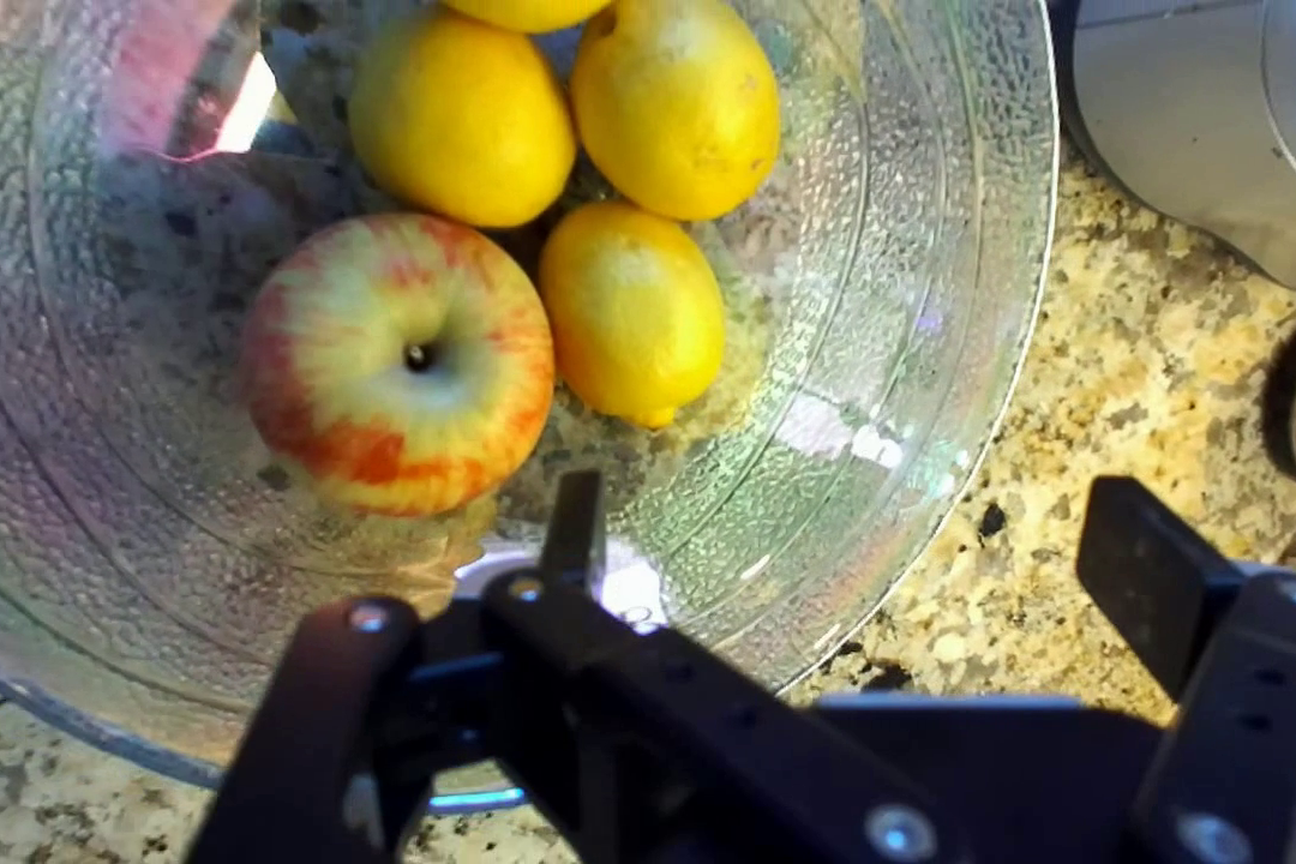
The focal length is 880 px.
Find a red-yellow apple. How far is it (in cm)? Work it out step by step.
Position in the image: (401, 365)
Edge pixels: (286, 259), (519, 468)
Span in pixels = √((519 - 286)² + (468 - 259)²) = 313 px
Physical span ≈ 7.8 cm
Distance = focal length · physical span / span in pixels = 880 · 7.8 / 313 = 21.9 cm
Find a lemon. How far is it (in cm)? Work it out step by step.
Position in the image: (633, 316)
Edge pixels: (612, 202), (659, 428)
Span in pixels = √((659 - 612)² + (428 - 202)²) = 231 px
Physical span ≈ 6.9 cm
Distance = focal length · physical span / span in pixels = 880 · 6.9 / 231 = 26.3 cm
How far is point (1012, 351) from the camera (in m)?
0.27
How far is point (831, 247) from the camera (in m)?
0.31
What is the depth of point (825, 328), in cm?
32.2
